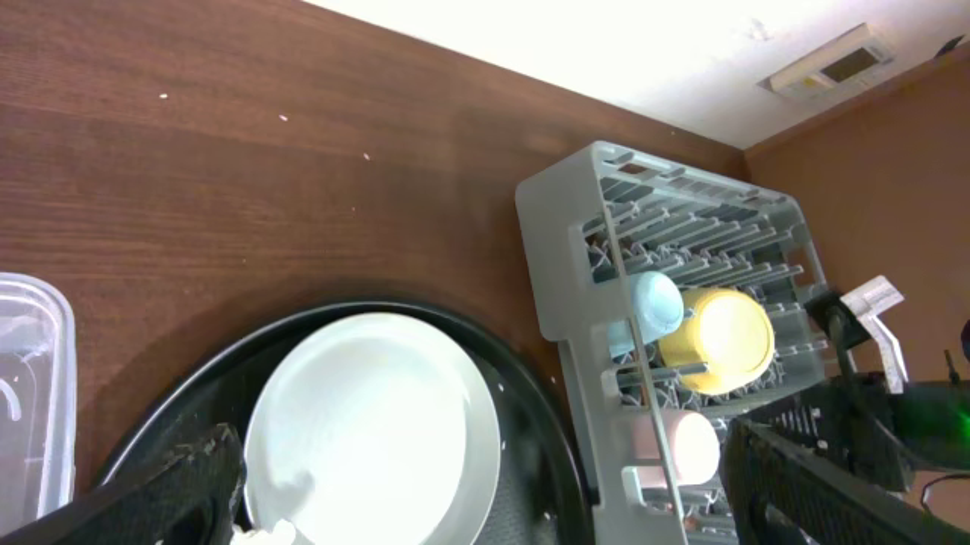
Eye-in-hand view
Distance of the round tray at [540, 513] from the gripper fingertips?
About 0.365 meters.
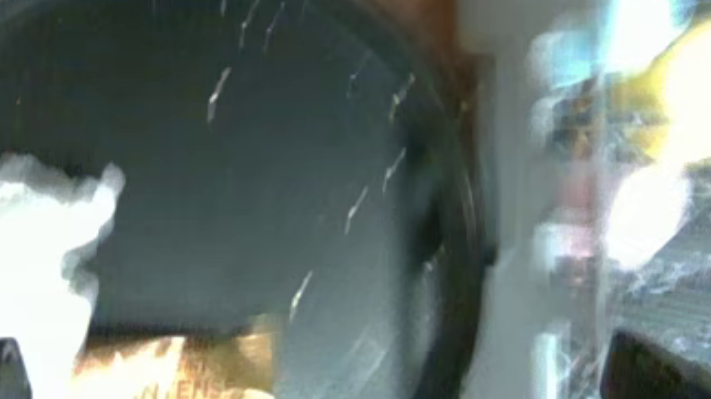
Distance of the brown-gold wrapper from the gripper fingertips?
About 0.211 meters.
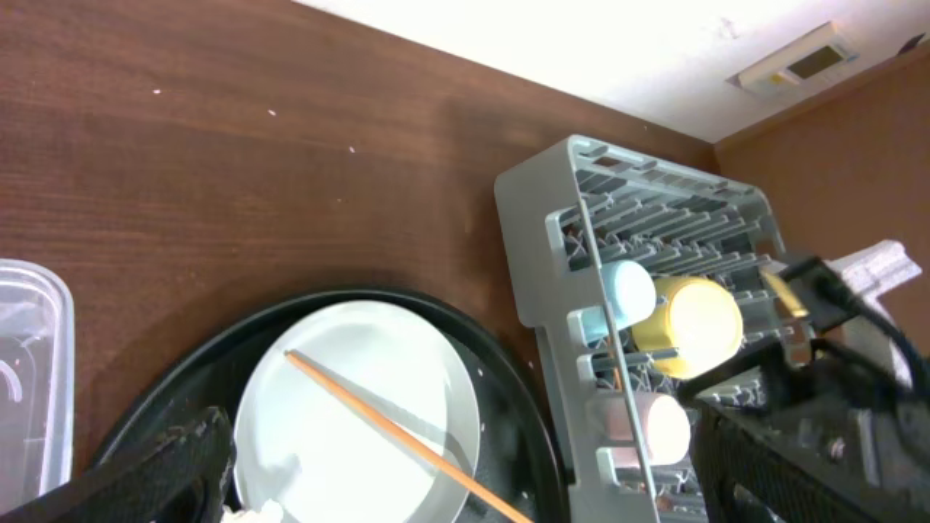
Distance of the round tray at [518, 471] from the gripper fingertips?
About 0.363 meters.
